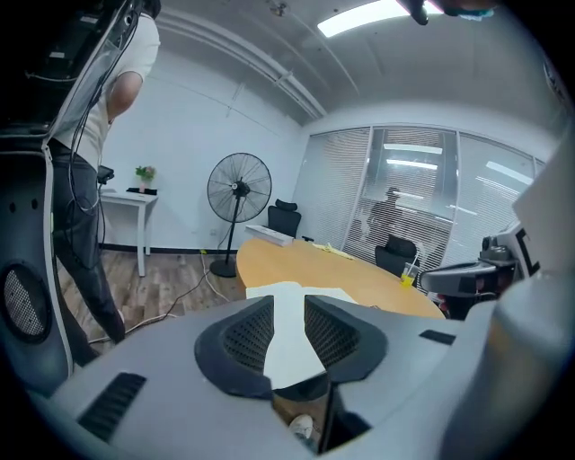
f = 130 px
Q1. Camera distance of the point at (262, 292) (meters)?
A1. 0.28 meters

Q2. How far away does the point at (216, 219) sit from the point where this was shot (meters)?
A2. 1.80 meters

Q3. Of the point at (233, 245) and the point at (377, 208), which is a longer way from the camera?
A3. the point at (233, 245)

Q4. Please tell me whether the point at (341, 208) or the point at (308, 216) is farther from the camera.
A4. the point at (308, 216)

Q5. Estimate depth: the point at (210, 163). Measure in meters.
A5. 1.53 meters

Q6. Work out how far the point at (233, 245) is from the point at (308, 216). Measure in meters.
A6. 1.27 meters

